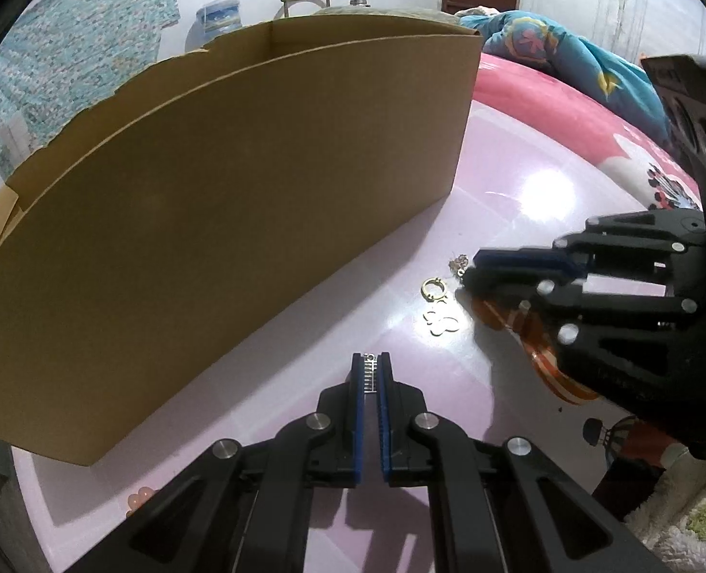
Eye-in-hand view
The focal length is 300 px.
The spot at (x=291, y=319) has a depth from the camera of 5.4 in.
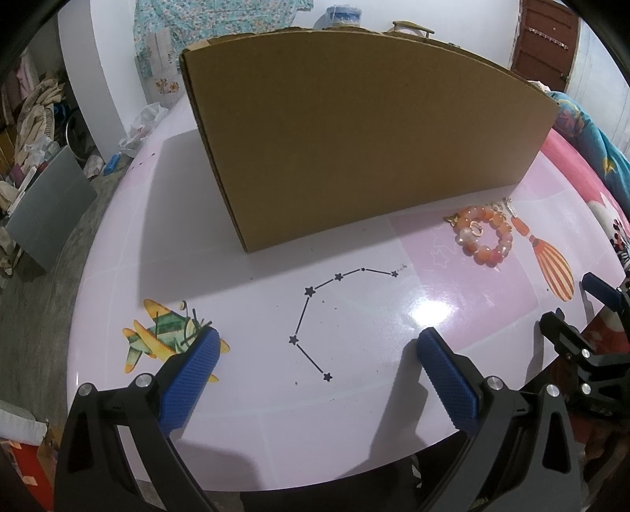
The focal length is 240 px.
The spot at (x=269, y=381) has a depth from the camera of 4.1 in.
